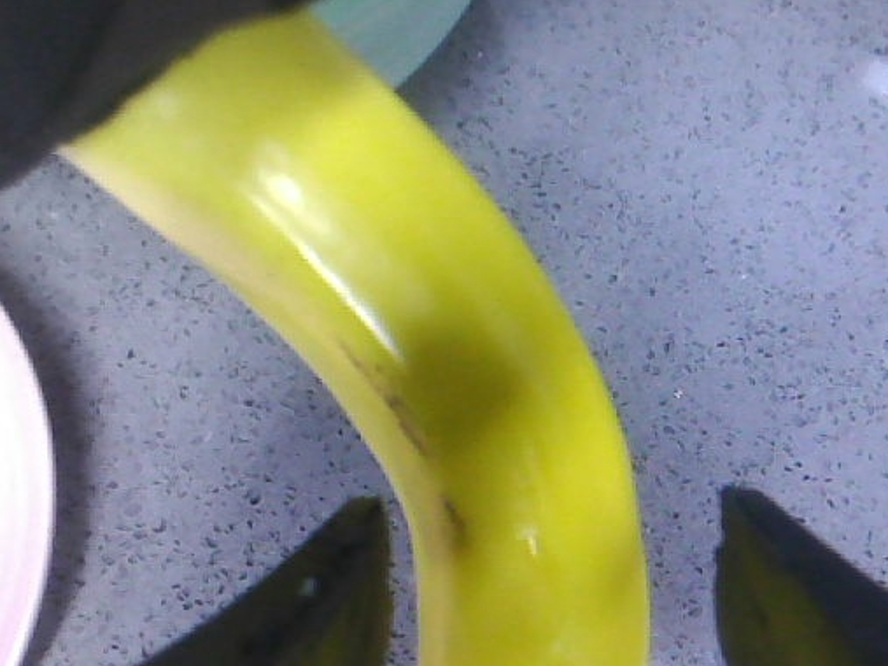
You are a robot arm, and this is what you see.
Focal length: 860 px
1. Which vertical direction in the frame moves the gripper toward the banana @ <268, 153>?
up
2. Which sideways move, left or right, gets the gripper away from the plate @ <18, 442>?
right
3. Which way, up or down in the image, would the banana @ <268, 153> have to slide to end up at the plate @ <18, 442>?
down
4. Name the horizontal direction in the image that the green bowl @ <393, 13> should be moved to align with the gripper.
right
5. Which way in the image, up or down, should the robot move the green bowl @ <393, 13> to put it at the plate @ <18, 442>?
down
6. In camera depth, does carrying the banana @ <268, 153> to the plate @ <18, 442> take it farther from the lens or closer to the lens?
farther
